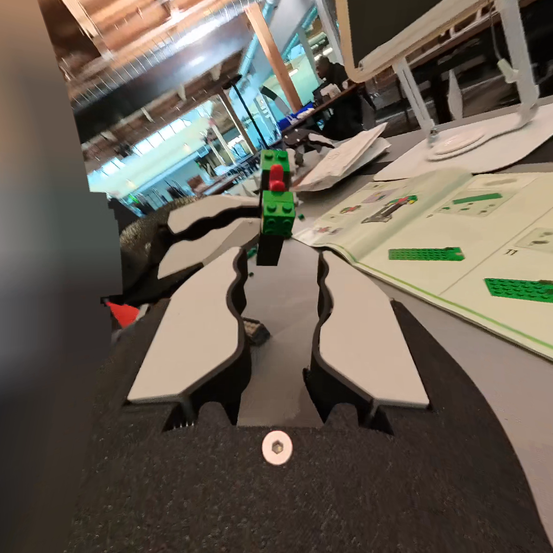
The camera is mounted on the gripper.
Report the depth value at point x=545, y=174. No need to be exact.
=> around 22 cm
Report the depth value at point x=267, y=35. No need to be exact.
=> around 425 cm
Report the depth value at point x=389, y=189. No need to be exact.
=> around 38 cm
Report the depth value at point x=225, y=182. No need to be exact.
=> around 317 cm
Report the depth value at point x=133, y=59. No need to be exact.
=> around 369 cm
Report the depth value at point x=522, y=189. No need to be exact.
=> around 23 cm
